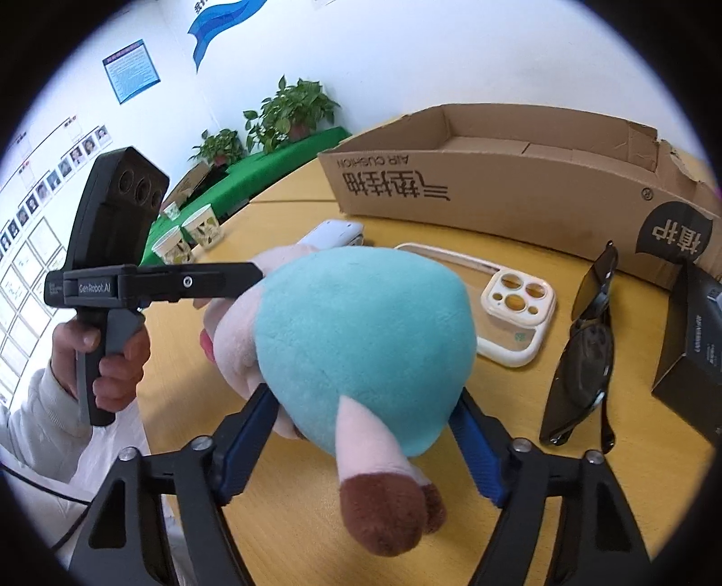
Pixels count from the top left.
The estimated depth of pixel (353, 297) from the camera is 0.09 meters.
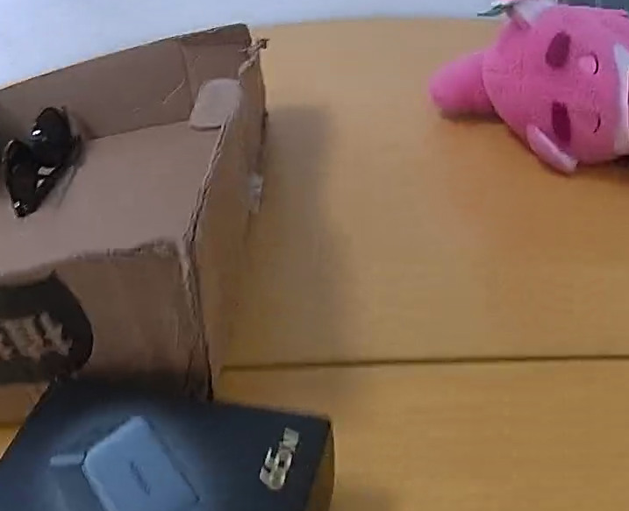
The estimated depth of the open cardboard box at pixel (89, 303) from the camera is 0.15 meters.
